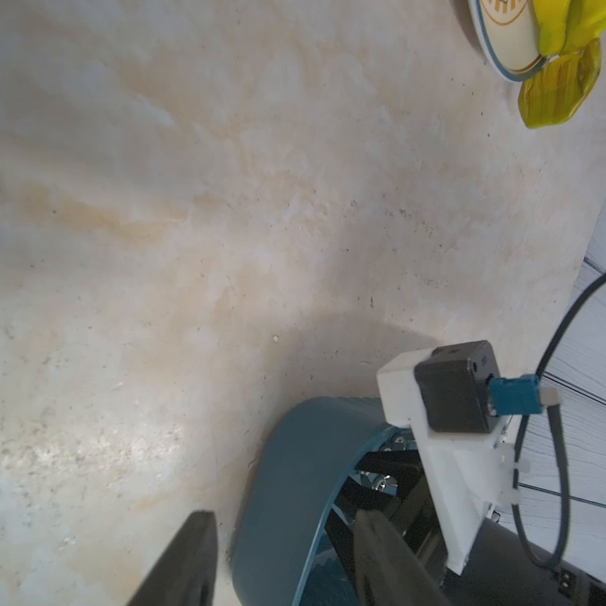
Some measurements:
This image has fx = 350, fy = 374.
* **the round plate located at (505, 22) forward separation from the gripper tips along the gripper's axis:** 0.257 metres
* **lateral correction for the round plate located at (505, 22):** Right
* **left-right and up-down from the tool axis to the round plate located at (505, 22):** 0.170 metres to the right; 0.154 metres up
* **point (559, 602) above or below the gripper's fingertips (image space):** Below
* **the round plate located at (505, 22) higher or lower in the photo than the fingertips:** Higher
